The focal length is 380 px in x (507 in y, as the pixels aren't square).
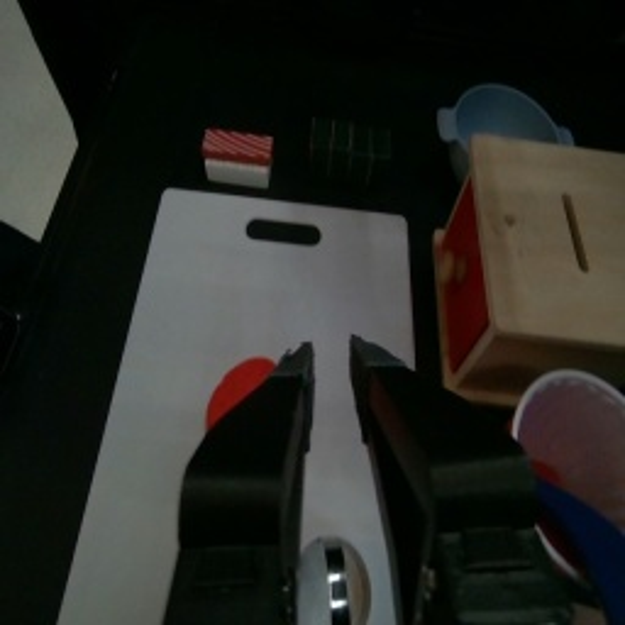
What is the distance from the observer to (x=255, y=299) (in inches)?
14.80

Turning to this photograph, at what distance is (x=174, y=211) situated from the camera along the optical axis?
411 millimetres

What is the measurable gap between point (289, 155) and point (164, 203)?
0.15 meters

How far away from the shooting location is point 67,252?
15.12 inches

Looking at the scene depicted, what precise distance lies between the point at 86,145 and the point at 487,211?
1.418 feet

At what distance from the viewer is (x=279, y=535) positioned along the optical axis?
0.233 feet

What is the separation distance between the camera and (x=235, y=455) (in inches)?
3.04

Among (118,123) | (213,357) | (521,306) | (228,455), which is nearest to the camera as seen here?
(228,455)

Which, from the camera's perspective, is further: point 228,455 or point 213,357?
point 213,357

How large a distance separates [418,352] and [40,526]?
0.33 m

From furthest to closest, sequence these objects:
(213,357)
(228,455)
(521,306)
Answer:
(213,357)
(521,306)
(228,455)

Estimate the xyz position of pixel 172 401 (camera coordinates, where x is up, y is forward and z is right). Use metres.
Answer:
(-0.058, 0.333, -0.121)

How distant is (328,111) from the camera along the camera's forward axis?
0.48m

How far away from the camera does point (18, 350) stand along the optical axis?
0.34m

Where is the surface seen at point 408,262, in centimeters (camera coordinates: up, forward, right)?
(4.0, 40.2, 10.4)

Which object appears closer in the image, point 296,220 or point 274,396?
point 274,396

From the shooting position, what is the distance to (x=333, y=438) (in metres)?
0.33

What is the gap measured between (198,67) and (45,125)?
0.19 metres

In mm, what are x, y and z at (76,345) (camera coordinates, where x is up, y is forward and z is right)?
(-22, 347, -214)

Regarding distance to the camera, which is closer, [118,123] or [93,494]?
[93,494]

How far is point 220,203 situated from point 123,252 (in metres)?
0.11

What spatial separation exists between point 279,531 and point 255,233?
35.0 cm

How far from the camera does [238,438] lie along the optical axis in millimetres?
83
